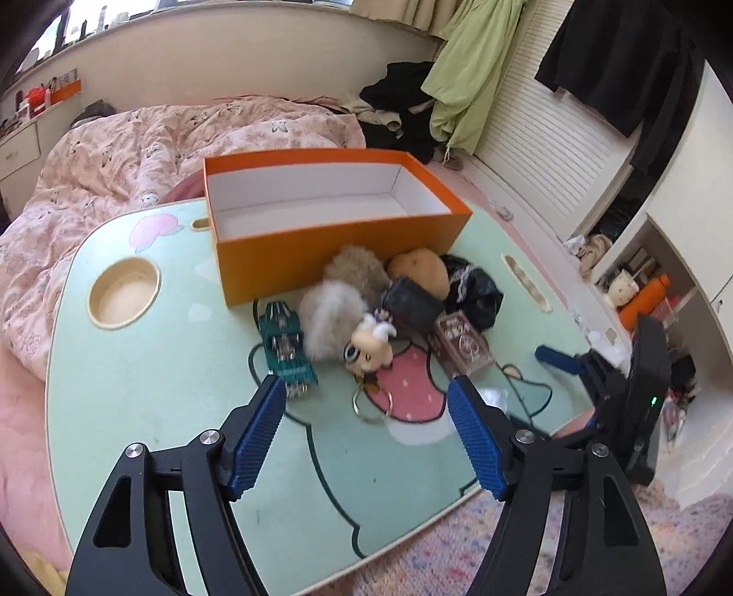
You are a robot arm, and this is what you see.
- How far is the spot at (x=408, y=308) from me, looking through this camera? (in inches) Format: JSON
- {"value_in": 8.0}
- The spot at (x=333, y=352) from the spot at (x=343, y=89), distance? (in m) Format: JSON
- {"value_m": 1.286}
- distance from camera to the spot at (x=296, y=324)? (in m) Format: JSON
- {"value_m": 0.199}
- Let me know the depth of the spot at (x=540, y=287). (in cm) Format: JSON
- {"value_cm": 37.6}
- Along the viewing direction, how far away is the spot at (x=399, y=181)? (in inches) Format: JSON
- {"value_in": 13.7}
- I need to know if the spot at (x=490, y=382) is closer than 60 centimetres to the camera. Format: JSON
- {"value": true}
